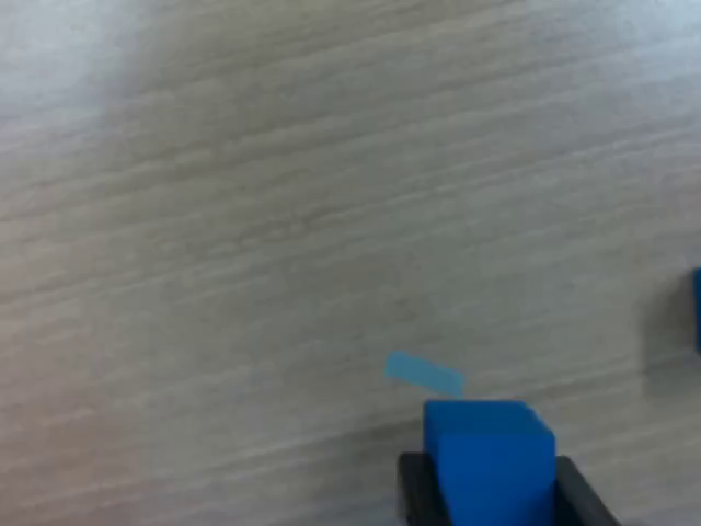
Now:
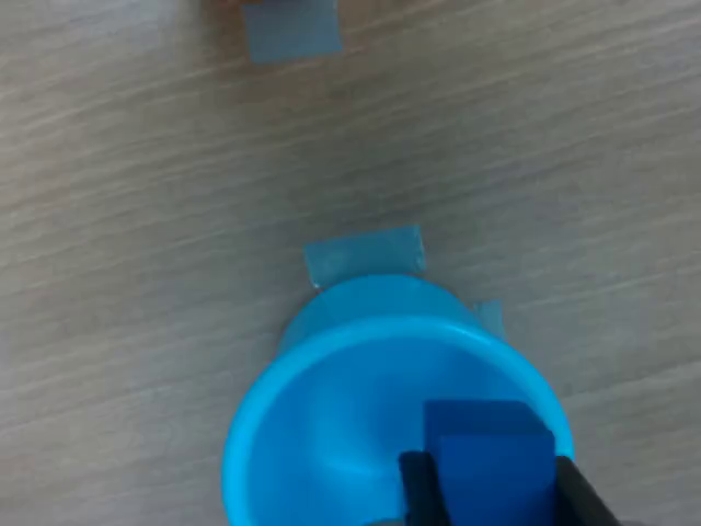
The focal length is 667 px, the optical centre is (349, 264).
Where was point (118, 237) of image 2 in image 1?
out of view
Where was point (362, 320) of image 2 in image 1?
out of view
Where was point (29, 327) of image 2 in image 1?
out of view
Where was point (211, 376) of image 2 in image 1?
out of view
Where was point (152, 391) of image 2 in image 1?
out of view
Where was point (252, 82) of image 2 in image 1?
out of view
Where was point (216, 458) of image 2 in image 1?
out of view
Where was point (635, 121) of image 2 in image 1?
out of view
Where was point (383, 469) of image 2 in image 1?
out of view
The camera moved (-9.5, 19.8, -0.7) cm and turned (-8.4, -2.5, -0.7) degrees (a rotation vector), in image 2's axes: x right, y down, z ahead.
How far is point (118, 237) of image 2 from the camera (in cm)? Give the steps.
Match in image 1: out of view, so can't triangulate
Depth ~ 24.6 cm
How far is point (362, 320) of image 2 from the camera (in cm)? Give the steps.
Match in image 1: out of view, so can't triangulate
Depth ~ 17.8 cm
